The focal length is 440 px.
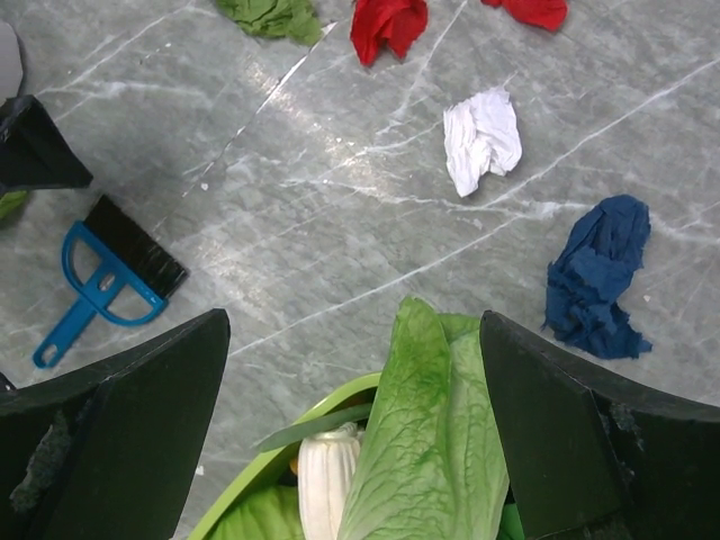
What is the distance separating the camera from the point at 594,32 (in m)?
0.342

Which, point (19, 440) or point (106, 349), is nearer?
point (19, 440)

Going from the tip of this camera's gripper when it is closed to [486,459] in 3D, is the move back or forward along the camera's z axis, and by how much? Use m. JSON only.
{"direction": "forward", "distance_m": 0.065}

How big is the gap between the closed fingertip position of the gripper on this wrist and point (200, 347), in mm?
48

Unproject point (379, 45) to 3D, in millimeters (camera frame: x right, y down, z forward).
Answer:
(9, -178, 354)

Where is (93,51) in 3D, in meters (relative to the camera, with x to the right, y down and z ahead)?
(-0.243, -0.191, 0.387)

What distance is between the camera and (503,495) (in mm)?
220

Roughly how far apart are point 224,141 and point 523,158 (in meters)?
0.247

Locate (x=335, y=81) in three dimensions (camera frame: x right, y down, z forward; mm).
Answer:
(-27, -153, 364)

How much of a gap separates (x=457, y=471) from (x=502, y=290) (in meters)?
0.173

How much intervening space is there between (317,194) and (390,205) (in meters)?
0.061

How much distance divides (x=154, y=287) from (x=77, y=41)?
0.231 meters

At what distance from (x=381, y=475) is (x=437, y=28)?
0.329 m

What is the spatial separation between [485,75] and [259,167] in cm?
19.8

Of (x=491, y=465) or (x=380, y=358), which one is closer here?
(x=491, y=465)

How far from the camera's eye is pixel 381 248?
361mm

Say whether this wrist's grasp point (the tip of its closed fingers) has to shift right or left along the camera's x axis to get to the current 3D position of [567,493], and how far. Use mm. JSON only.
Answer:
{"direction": "right", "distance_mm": 44}

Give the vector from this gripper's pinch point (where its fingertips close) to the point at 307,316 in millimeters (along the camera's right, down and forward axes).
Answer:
(-45, 22, 218)

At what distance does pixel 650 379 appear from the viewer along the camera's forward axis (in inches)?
13.33

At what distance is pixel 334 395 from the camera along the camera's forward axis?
28.6 centimetres

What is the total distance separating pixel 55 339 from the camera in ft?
1.284

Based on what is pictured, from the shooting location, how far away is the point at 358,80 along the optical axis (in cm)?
36.2

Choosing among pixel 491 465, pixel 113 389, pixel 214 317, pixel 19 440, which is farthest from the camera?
pixel 491 465

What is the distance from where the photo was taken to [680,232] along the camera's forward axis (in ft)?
1.102

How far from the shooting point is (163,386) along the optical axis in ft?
0.343

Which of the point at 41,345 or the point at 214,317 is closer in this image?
the point at 214,317

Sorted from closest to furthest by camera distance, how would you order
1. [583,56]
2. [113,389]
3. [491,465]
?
[113,389] < [491,465] < [583,56]
